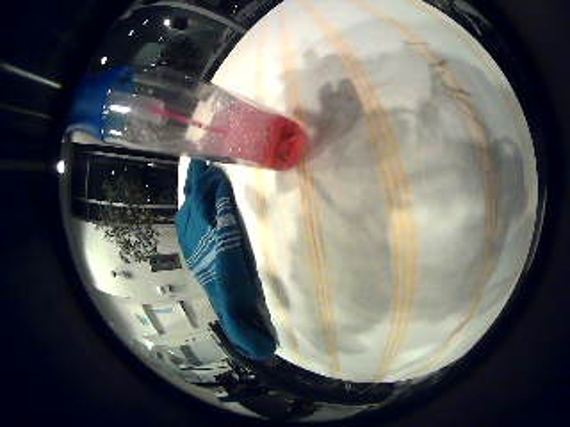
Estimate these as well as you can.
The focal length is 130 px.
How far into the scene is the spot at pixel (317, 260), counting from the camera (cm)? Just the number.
10.0

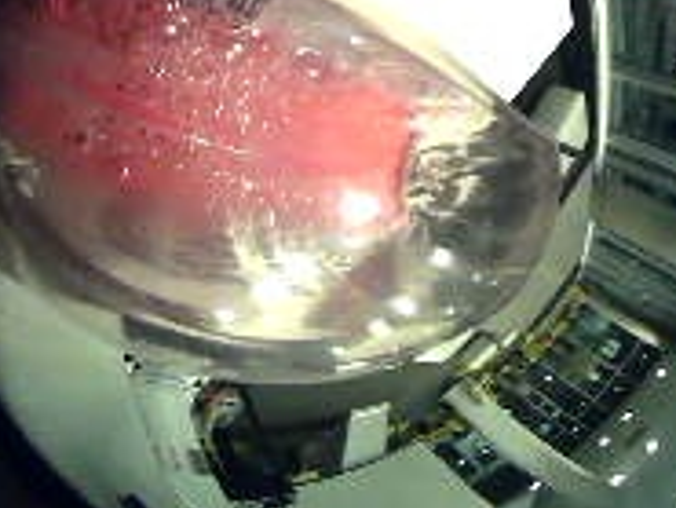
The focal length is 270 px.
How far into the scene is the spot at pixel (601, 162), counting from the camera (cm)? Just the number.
186.7

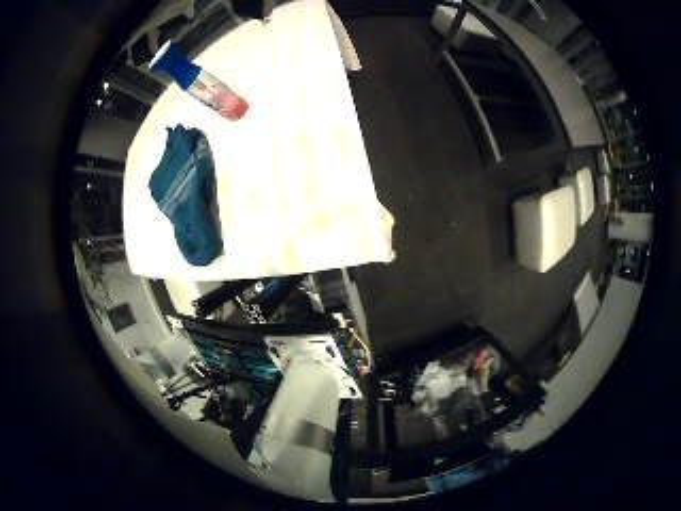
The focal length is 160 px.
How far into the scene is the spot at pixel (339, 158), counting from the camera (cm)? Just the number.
26.5

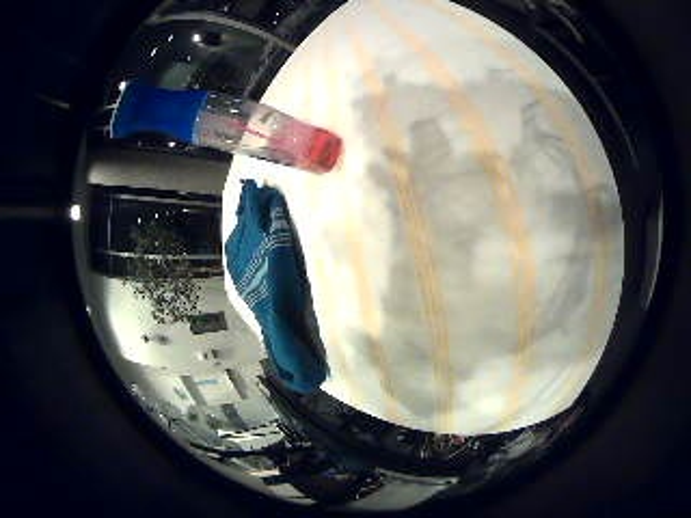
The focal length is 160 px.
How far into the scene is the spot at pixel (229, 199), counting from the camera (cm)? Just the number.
71.0

